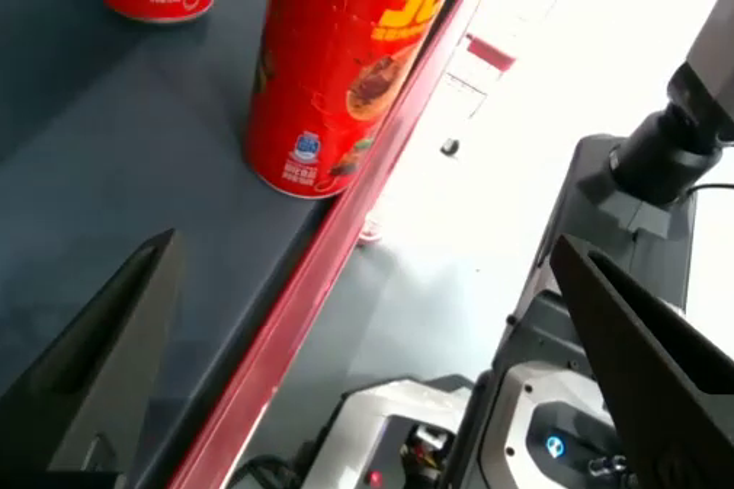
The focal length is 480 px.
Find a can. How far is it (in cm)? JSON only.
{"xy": [340, 45], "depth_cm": 17.3}
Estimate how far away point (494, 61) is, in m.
0.708
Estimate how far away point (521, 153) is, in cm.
177.4
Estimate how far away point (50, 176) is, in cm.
22.6
